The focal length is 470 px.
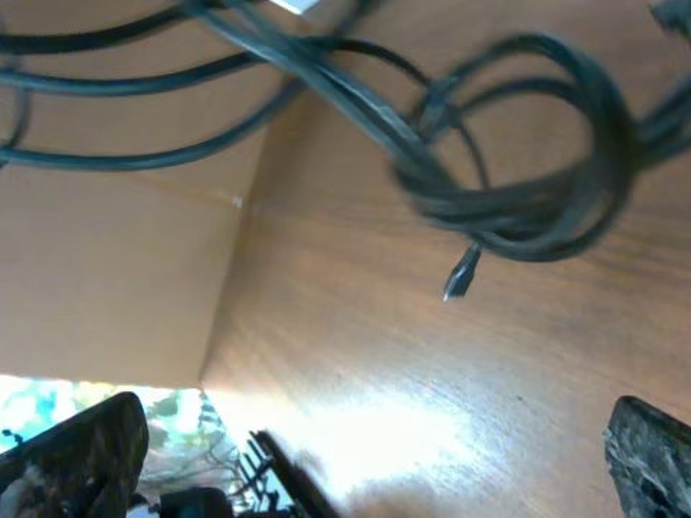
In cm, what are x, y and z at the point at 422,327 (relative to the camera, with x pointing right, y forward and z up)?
(7.5, 44.9, -6.6)

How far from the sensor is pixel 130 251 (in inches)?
36.04

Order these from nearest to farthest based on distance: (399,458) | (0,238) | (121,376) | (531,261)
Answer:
(531,261) → (399,458) → (0,238) → (121,376)

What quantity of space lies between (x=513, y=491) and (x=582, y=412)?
8.1cm

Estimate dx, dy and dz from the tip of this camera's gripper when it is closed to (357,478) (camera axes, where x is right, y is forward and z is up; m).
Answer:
(0.007, 0.390, -0.193)

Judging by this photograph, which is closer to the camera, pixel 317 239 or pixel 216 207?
pixel 317 239

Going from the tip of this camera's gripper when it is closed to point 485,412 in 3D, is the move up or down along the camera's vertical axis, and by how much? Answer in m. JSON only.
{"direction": "down", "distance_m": 0.087}

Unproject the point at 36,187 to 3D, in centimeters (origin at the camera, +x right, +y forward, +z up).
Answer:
(-52.6, 82.9, 12.2)

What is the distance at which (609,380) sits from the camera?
287mm

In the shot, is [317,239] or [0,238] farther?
[0,238]

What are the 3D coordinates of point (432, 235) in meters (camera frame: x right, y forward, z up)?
(0.088, 0.466, 0.024)

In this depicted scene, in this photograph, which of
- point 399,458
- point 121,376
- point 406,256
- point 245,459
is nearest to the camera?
point 399,458

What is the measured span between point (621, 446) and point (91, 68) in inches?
38.23

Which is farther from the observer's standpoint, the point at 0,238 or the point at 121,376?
the point at 121,376

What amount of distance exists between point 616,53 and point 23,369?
1003mm

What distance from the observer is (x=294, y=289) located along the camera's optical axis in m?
0.706

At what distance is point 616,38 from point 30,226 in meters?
0.900

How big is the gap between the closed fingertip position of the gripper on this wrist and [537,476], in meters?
0.280

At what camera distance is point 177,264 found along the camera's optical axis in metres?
0.960

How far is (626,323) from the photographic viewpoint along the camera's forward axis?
0.937 ft

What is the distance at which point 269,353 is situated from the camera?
73.1 centimetres

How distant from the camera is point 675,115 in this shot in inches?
11.28

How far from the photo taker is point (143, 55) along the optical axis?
0.871m

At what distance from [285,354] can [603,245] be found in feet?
1.584

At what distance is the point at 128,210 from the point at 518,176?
2.479 feet

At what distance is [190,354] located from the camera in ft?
3.276

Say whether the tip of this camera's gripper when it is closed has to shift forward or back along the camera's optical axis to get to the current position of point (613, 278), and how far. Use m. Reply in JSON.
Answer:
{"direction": "forward", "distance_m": 0.205}
